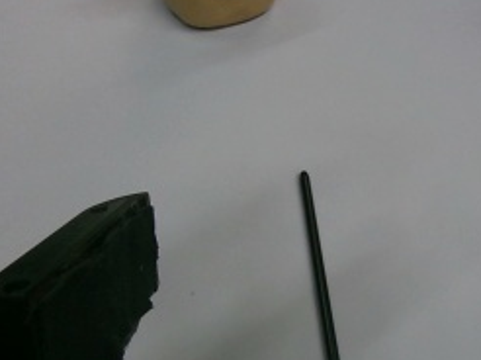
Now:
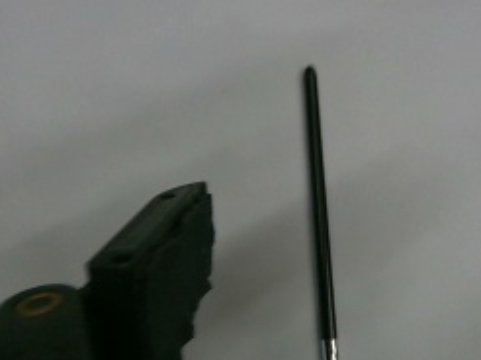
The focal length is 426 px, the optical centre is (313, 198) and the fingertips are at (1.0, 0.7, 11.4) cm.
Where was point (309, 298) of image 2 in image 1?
[316, 341]
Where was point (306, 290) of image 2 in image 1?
[313, 335]
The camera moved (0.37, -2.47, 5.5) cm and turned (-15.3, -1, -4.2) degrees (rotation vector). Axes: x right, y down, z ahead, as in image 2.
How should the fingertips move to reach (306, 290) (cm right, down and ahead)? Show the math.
Same point in image 1: (313, 335)
Lens distortion: small
Without the rotation = (313, 335) rotated by (15.3, 1, 4.2) degrees = (315, 217)
Parallax in y = 217 − 290 = -73 px
Pixels from centre = 217 − 198 = 19 px
Depth = (focal length × move down − pixels from centre × move ahead) ÷ parallax = (426 × (-2.47) − 19 × 5.5) ÷ (-73) = (-1052.22 − 104.5) ÷ (-73) = -1156.72 ÷ (-73) = 15.8 cm
Right of the camera = (x − centre x) × depth ÷ focal length = (306 − 313) × 15.8 ÷ 426 = -0.3 cm
Down from the camera = (y − centre y) × depth ÷ focal length = (290 − 198) × 15.8 ÷ 426 = 3.4 cm
Offset = (right, down, depth) − fingertips = (-0.3, 3.4, 15.8) − (1.0, 0.7, 11.4) = (-1.3, 2.7, 4.4) cm
Between the fingers? no
